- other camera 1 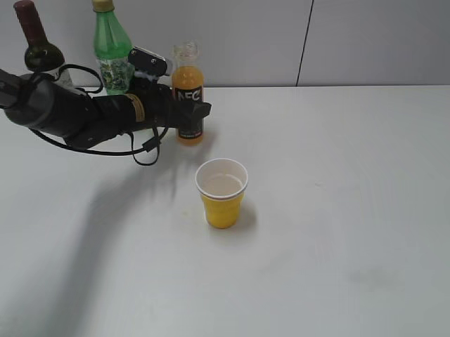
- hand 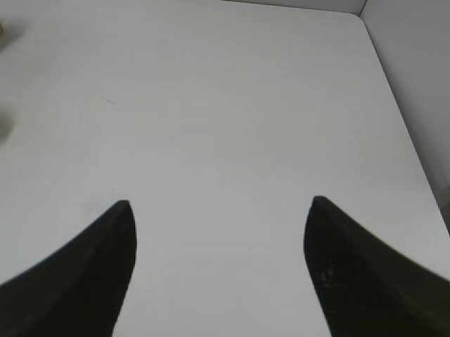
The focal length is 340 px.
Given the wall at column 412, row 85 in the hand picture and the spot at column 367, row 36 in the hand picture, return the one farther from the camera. the spot at column 367, row 36 in the hand picture
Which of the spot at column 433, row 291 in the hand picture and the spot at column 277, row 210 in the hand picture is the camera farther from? the spot at column 277, row 210 in the hand picture
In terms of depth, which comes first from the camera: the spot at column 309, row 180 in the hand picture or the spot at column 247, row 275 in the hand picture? the spot at column 247, row 275 in the hand picture
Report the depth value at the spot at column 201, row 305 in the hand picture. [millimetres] 311 mm
